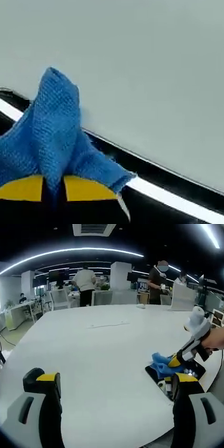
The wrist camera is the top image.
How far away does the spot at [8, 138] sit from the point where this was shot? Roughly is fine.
4 in
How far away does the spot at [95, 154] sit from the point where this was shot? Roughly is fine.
5 in
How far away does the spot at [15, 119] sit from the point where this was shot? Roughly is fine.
6 in
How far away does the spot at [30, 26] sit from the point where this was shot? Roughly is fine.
7 in
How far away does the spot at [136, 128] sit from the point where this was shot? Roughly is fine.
6 in
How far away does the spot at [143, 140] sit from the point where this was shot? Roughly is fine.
6 in
